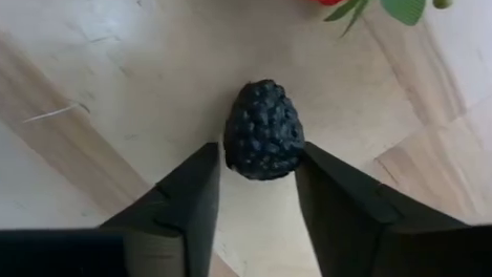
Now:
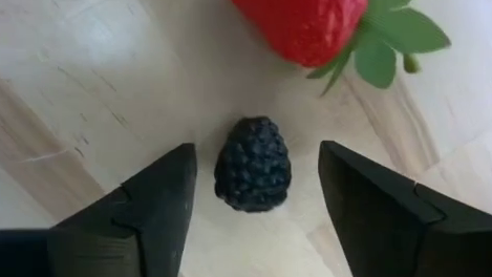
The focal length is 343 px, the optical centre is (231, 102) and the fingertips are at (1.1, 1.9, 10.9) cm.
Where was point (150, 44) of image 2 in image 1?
out of view
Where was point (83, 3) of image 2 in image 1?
out of view
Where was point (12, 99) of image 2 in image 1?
[14, 54]
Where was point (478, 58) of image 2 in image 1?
out of view
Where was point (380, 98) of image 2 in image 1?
[402, 41]
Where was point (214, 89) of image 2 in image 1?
[226, 38]
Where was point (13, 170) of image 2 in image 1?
[18, 129]
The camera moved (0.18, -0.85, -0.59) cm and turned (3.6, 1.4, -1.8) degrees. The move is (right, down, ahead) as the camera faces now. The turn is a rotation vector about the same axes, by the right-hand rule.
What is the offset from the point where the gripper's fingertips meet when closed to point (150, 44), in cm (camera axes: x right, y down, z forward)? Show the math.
In image 1: out of view, so can't triangulate
Depth by eye ≈ 9.9 cm
Right of the camera = (x − centre x) × depth / focal length = (150 − 231) × 9.9 / 343 = -2.3 cm
Down from the camera = (y − centre y) × depth / focal length = (44 − 102) × 9.9 / 343 = -1.7 cm
Offset = (right, down, depth) − fingertips = (-2.3, -1.7, 9.9) − (1.1, 1.9, 10.9) = (-3.4, -3.6, -1.0) cm
Between the fingers? no
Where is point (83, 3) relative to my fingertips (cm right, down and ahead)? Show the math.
In image 1: out of view, so can't triangulate
Depth by eye ≈ 9.4 cm
Right of the camera = (x − centre x) × depth / focal length = (83 − 231) × 9.4 / 343 = -4.1 cm
Down from the camera = (y − centre y) × depth / focal length = (3 − 102) × 9.4 / 343 = -2.7 cm
Offset = (right, down, depth) − fingertips = (-4.1, -2.7, 9.4) − (1.1, 1.9, 10.9) = (-5.2, -4.6, -1.5) cm
Between the fingers? no
